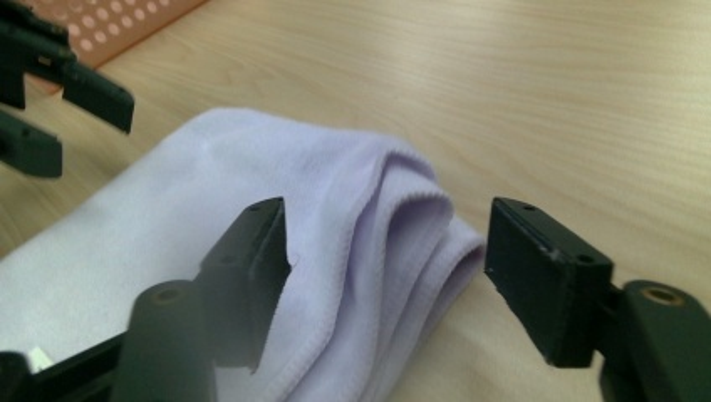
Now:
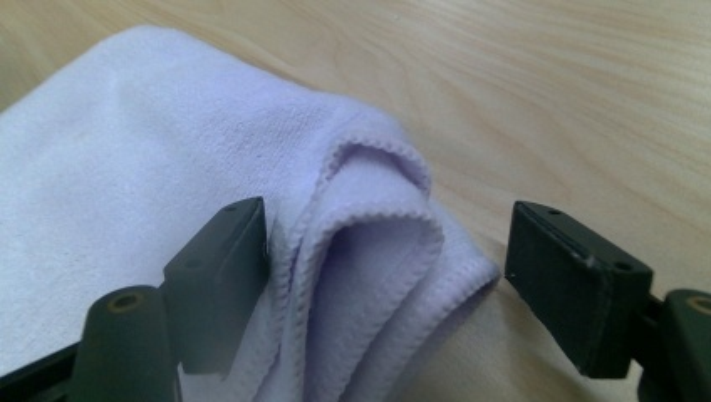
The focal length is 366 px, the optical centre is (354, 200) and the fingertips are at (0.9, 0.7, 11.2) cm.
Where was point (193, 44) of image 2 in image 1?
[262, 115]
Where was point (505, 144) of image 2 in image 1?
[480, 173]
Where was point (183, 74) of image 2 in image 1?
[261, 132]
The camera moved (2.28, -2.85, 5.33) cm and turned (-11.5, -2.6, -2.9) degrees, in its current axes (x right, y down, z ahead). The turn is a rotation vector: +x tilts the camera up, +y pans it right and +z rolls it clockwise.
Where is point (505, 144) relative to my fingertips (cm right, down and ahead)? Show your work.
Same point in image 1: (480, 173)
Lens distortion: small
Corrected for the turn = (480, 173) rotated by (11.5, 2.6, 2.9) degrees = (507, 103)
Disparity in y = 103 − 144 = -41 px
Pixels from centre = 103 − 200 = -97 px
Depth = (focal length × move down − pixels from centre × move ahead) / disparity = (366 × (-2.85) − (-97) × 5.33) / (-41) = (-1043.1 − (-517.01)) / (-41) = -526.09 / (-41) = 12.8 cm
Right of the camera = (x − centre x) × depth / focal length = (505 − 354) × 12.8 / 366 = 5.3 cm
Down from the camera = (y − centre y) × depth / focal length = (144 − 200) × 12.8 / 366 = -2.0 cm
Offset = (right, down, depth) − fingertips = (5.3, -2.0, 12.8) − (0.9, 0.7, 11.2) = (4.4, -2.7, 1.6) cm
Between the fingers? no
